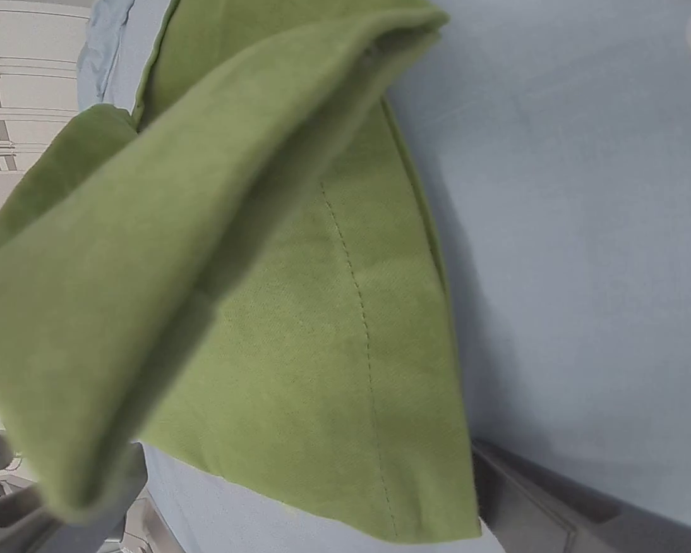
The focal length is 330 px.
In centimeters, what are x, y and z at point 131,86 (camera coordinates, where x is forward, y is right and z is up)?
(34.4, -27.7, 26.2)

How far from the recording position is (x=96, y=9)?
1.492ft

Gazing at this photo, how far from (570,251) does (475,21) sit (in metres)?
0.055

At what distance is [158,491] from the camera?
1.126 ft

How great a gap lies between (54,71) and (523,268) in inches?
72.51

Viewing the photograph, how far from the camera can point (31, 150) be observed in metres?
1.401

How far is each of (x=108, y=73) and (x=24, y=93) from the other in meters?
1.088

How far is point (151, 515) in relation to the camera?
0.373 m

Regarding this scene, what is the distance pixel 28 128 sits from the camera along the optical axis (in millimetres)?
1213

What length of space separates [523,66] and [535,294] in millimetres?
47

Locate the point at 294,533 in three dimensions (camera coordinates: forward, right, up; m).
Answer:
(0.125, -0.020, -0.118)

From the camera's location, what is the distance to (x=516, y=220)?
64mm

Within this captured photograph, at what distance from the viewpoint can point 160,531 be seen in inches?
13.46

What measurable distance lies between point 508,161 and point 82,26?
1605 mm

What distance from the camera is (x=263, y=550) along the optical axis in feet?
0.482

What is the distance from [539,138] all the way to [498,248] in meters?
0.024

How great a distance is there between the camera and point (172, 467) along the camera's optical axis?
270mm

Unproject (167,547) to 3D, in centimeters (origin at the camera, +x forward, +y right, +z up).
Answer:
(31.4, -22.6, -36.8)
